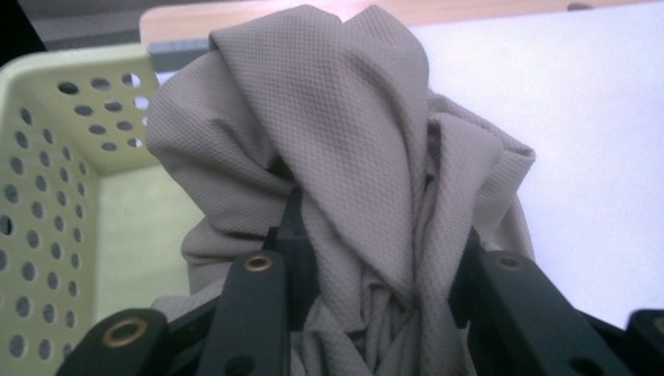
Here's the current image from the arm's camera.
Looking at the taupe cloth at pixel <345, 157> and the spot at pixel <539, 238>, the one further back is the spot at pixel <539, 238>.
